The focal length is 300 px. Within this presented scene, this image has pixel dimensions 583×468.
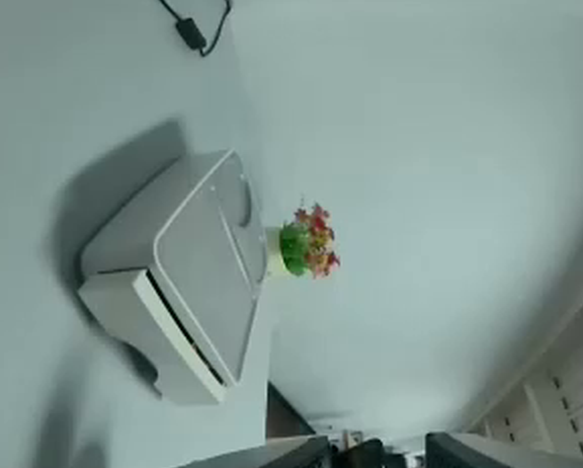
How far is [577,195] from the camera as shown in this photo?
3.385 feet

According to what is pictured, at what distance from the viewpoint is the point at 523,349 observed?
6.373ft

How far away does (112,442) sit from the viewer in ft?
0.759

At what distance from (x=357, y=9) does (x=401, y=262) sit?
1079 millimetres

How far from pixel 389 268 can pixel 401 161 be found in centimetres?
58.2

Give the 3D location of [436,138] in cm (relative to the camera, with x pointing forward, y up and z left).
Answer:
(100.7, 35.9, -50.5)

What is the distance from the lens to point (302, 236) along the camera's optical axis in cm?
64.9

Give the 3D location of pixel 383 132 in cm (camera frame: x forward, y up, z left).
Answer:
(102.2, 36.2, -30.9)

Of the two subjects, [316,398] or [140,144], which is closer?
[140,144]

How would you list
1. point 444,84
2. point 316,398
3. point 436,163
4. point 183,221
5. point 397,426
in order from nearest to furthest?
1. point 183,221
2. point 444,84
3. point 436,163
4. point 316,398
5. point 397,426

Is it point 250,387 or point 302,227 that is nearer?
point 250,387

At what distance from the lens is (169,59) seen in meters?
0.424

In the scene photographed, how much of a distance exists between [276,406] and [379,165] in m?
2.482

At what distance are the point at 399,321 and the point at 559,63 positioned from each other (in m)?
1.545

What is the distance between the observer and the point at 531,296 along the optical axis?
1.509 m

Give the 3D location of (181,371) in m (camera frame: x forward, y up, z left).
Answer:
(0.280, -0.129, 0.111)

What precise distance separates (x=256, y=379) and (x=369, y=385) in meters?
2.206

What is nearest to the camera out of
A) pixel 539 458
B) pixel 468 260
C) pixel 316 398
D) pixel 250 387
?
pixel 539 458

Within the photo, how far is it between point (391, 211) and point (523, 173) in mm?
587

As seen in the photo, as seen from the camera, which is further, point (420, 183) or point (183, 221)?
point (420, 183)

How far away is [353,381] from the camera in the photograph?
2.357 meters

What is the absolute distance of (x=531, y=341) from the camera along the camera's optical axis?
1.853 m

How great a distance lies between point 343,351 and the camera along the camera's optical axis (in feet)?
6.606
